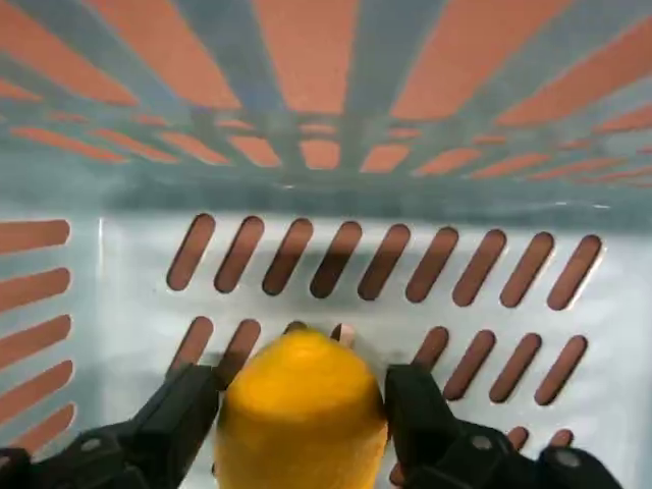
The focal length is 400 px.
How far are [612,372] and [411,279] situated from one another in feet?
0.348

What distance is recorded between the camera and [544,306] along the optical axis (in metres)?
0.180

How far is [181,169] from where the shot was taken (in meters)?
0.163

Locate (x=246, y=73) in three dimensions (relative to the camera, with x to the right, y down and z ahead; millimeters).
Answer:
(-13, -27, 60)

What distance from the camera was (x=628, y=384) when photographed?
183 mm

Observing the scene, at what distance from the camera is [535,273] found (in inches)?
7.02

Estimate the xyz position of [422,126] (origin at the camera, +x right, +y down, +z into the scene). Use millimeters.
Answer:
(20, -26, 83)

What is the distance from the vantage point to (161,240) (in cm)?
17.6

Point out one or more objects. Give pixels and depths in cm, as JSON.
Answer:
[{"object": "small round yellow fruit", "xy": [301, 434], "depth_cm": 11.8}]

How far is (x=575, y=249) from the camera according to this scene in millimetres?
177

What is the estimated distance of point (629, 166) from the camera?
0.111 m

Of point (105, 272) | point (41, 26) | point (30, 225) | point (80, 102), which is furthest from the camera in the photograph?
point (105, 272)

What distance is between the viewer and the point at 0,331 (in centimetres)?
12.9

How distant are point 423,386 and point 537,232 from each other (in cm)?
9.8

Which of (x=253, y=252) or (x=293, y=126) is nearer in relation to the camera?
(x=293, y=126)

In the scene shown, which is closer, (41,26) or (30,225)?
(41,26)

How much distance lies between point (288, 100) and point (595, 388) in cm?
19.8

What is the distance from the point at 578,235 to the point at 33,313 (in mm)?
224
